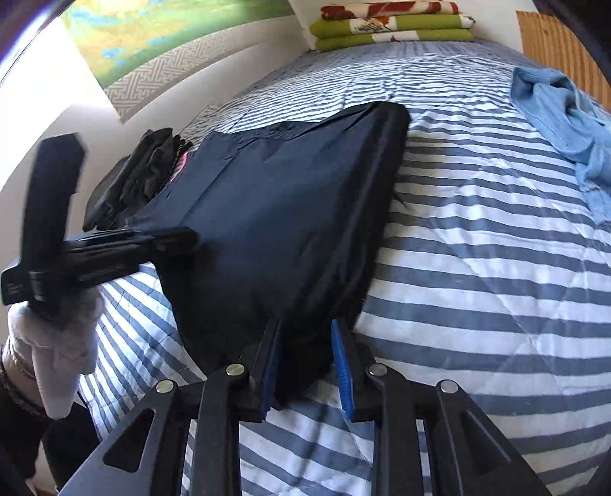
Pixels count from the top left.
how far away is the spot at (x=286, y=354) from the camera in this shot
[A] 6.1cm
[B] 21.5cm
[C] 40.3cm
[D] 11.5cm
[D] 11.5cm
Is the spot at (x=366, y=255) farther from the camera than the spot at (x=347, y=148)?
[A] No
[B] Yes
[A] No
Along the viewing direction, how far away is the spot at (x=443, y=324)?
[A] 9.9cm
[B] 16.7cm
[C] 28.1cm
[A] 9.9cm
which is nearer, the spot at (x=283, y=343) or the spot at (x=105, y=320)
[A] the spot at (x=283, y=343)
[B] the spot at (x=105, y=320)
[A] the spot at (x=283, y=343)
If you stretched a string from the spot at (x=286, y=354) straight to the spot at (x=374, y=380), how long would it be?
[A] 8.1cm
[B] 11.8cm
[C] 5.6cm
[C] 5.6cm
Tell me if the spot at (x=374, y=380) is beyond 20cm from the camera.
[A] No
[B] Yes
[A] No
